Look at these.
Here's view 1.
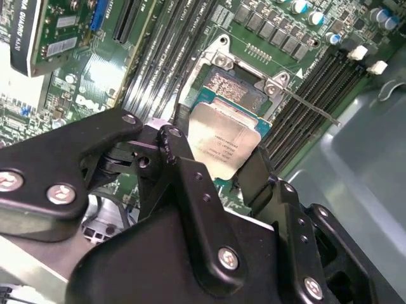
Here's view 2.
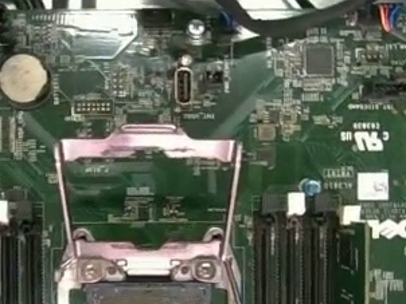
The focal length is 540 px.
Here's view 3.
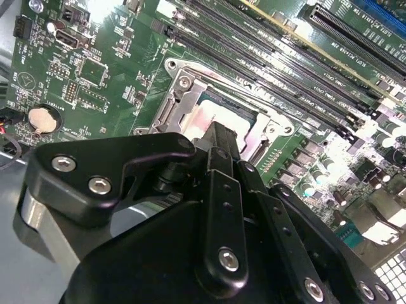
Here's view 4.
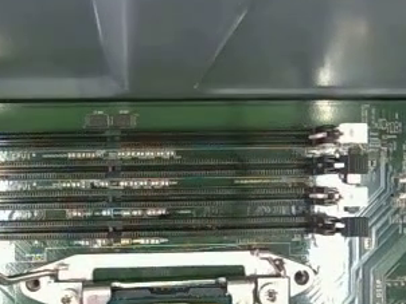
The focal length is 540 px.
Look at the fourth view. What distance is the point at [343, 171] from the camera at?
about 182 mm
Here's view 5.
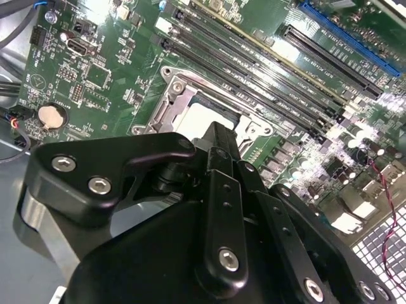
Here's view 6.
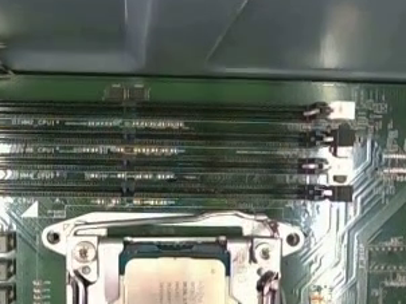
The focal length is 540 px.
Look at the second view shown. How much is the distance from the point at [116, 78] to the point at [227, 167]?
about 60 mm
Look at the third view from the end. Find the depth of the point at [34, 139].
about 182 mm
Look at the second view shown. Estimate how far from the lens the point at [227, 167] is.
about 227 mm
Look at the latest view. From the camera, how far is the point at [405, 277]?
about 223 mm
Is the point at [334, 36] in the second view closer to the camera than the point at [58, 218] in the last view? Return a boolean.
false
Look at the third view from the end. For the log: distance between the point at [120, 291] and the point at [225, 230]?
about 42 mm
